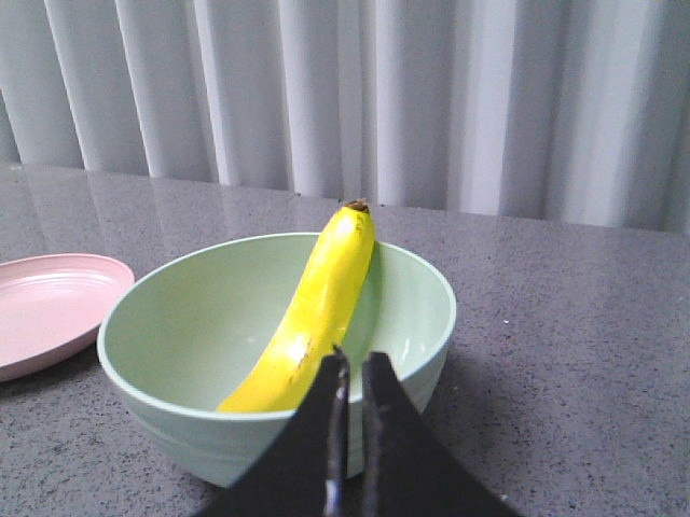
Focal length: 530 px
How far from the camera would you say the spot at [540, 185] is?
[A] 0.67 m [B] 0.31 m [C] 0.46 m
[A]
Depth comparison between the spot at [330, 94] and the spot at [57, 402]: which is farther?
[A] the spot at [57, 402] [B] the spot at [330, 94]
[B]
Report the depth value at the spot at [313, 257].
[A] 1.52 m [B] 0.36 m [C] 0.74 m
[B]
Find the distance between the spot at [55, 283] and the camera.
[A] 0.52 m [B] 0.88 m [C] 1.49 m [D] 0.31 m
[A]
